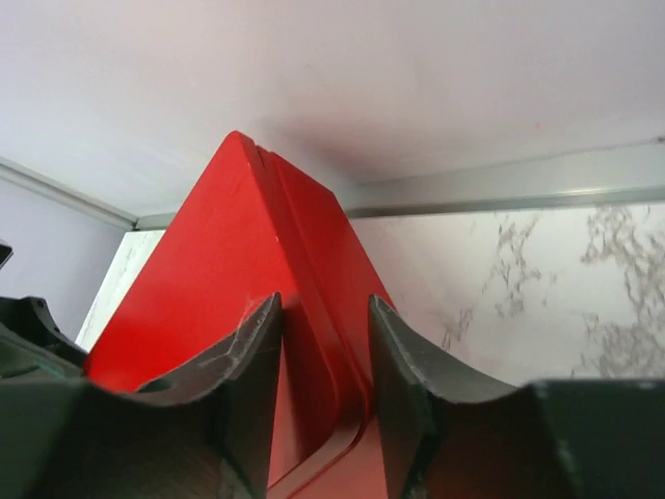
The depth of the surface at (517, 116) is 18.0cm.
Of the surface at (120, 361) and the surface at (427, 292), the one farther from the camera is the surface at (120, 361).
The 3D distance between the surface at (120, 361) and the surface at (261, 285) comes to 17.4cm.
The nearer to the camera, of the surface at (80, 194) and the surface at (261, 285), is the surface at (261, 285).
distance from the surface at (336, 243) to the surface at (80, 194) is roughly 67.4cm
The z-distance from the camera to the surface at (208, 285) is 20.3cm.
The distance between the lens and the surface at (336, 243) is 19.8cm.
